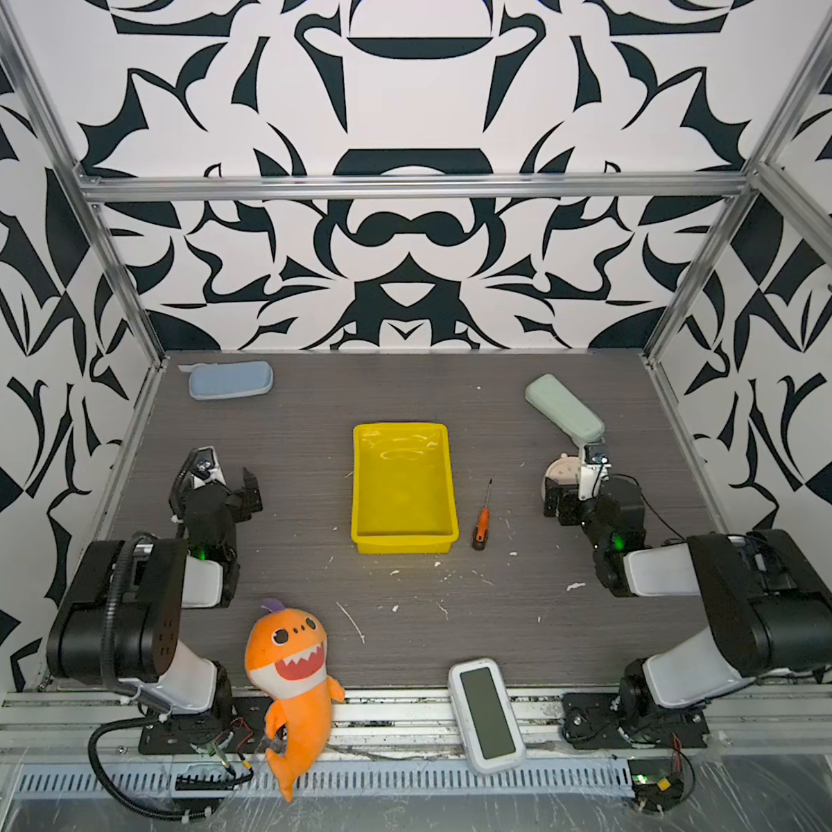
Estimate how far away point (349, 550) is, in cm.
91.6
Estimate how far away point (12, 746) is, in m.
0.740
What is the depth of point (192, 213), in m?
1.011
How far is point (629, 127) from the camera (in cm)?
89.2
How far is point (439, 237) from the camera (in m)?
1.057
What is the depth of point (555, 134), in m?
0.897
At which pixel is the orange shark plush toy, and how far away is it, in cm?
(286, 650), 74.2 cm
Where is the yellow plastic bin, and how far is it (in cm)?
(403, 501), 99.2 cm
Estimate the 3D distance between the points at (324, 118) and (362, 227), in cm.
21.5
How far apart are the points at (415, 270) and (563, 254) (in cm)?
30.6
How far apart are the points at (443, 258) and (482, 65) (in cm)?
36.0
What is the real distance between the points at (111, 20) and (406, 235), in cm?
57.3
